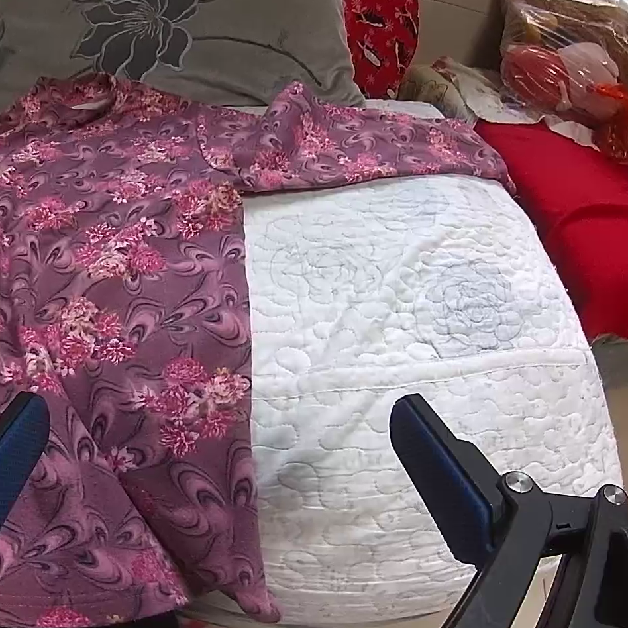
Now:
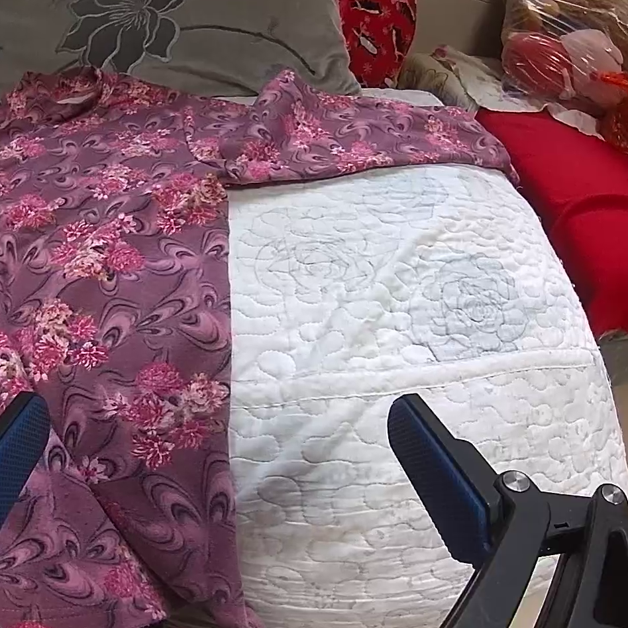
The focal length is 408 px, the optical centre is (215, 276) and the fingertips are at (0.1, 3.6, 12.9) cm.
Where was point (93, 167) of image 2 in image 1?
[110, 172]
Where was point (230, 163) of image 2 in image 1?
[244, 171]
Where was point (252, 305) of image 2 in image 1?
[268, 304]
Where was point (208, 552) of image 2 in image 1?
[232, 535]
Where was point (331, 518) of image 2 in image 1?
[345, 502]
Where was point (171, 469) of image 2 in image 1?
[196, 457]
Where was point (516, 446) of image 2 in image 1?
[513, 436]
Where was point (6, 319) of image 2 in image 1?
[32, 316]
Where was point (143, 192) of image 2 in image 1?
[163, 197]
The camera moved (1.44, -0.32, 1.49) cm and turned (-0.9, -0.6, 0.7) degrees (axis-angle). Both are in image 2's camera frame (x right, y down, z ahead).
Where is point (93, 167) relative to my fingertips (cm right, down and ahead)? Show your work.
In image 1: (110, 172)
Lens distortion: too large to triangulate
Estimated depth: about 32.9 cm
Right of the camera: about -10.5 cm
Down from the camera: about -9.3 cm
Offset = (right, down, depth) - fingertips = (-10.5, -9.3, 32.9) - (0.1, 3.6, 12.9) = (-10.6, -12.9, 20.0) cm
Is that point where the fingertips would close? no
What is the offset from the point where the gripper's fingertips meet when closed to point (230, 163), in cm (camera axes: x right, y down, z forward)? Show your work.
In image 1: (244, 171)
Lens distortion: small
Without the rotation = (244, 171) rotated by (0.9, 0.6, -0.7) degrees = (247, 164)
Parallax in x = 247 - 230 = 17 px
Pixels from centre = 247 - 215 = 32 px
Depth = (focal length * move right - pixels from centre * move ahead) / parallax = (408 * 1.44 - 32 * 1.49) / 17 = (587.52 - 47.68) / 17 = 539.84 / 17 = 31.8 cm
Right of the camera: about 1.2 cm
Down from the camera: about -9.1 cm
Offset = (right, down, depth) - fingertips = (1.2, -9.1, 31.8) - (0.1, 3.6, 12.9) = (1.1, -12.7, 18.9) cm
Is that point where the fingertips would close? no
